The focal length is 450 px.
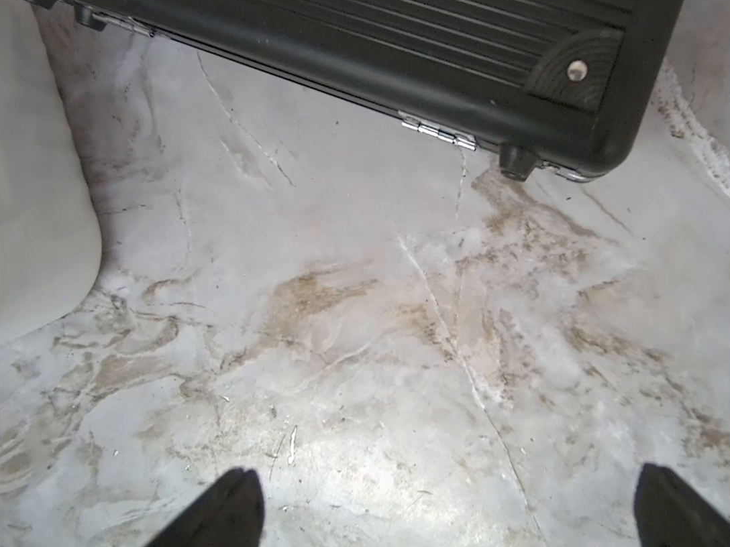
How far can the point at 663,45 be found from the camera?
12.2 centimetres

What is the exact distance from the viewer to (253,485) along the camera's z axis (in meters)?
0.104

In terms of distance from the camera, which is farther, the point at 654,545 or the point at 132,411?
the point at 132,411

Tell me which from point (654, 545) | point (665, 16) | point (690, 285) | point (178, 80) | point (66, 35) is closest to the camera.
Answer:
point (654, 545)

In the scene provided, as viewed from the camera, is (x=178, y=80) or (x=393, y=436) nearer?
(x=393, y=436)

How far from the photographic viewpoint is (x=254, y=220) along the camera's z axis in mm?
251

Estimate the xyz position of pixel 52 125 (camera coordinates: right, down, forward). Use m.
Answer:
(-0.161, -0.075, 0.271)

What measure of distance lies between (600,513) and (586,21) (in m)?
0.197

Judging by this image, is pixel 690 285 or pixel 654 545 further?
pixel 690 285

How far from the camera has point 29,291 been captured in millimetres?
248

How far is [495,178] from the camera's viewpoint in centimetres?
20.1

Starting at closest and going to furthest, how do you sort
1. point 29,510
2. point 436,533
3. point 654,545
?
1. point 654,545
2. point 436,533
3. point 29,510

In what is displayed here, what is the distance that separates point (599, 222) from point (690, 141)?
5.0 centimetres

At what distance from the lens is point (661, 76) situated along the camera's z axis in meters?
0.169

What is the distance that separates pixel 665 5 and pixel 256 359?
23.5 cm

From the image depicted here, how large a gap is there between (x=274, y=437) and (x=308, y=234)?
0.102 metres

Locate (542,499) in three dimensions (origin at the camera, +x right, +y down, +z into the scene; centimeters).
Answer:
(8.5, 10.0, 21.0)

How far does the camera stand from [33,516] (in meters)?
0.326

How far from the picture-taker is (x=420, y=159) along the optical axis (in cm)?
21.4

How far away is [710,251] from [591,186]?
57 mm

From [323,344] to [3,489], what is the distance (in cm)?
22.9

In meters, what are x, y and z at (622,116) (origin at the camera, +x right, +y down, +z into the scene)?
(0.081, -0.046, 0.127)

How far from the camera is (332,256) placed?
23.6 cm
